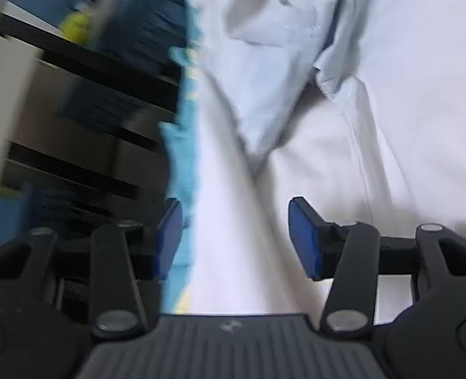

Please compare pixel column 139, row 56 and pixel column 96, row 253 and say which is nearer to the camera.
pixel column 96, row 253
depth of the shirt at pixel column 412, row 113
~16.7 cm
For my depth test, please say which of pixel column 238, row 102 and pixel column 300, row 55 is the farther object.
pixel column 238, row 102
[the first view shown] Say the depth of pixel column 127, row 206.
~165.1 cm
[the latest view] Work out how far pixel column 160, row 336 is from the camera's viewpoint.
~6.0 cm
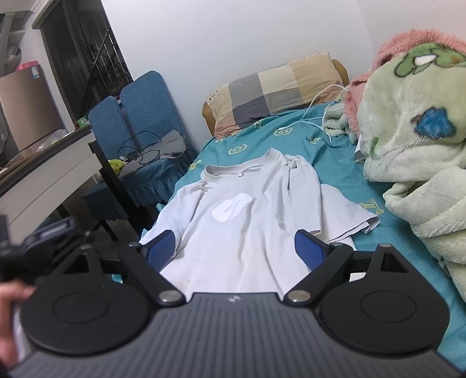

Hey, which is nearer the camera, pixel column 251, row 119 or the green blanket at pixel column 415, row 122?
the green blanket at pixel column 415, row 122
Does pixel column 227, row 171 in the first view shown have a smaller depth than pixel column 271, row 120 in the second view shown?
yes
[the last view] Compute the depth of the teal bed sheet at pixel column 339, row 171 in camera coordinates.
~47.2 cm
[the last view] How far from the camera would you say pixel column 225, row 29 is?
~103.7 cm
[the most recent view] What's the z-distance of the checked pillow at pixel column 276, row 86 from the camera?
~95.9 cm
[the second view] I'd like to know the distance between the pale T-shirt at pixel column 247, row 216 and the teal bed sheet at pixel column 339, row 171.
~24.4 cm
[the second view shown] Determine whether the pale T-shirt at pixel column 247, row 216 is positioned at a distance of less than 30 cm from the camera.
no
